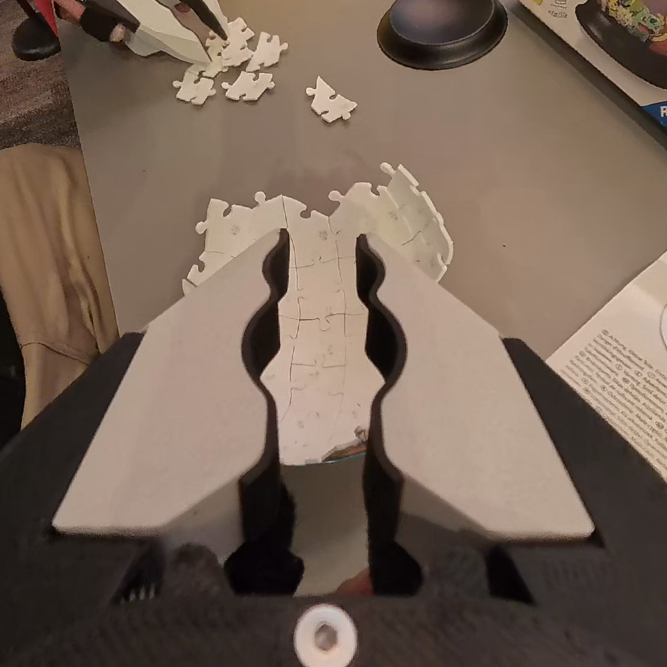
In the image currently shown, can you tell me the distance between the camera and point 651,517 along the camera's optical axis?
0.068m

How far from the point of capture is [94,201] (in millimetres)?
345

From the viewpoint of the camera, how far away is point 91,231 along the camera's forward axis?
376 mm

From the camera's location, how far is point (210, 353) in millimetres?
90

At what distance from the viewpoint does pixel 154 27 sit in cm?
34.1

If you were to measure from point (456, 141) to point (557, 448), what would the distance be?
27.7 centimetres

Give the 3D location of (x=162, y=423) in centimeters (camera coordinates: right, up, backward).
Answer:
(-2.6, -1.3, -7.8)

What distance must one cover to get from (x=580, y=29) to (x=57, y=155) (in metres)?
0.381

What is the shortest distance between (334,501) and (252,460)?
0.587ft

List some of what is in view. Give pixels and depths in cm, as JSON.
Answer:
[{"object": "half-built puzzle ball", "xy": [318, 309], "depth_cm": 24.8}, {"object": "half-built shell", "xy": [401, 223], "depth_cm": 23.1}]

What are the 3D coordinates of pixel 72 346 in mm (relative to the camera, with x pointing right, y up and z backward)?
(-171, -8, -337)

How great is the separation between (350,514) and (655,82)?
0.900ft

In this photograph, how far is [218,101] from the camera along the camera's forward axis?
14.43 inches

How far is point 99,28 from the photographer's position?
0.360 metres

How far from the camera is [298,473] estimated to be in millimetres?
251
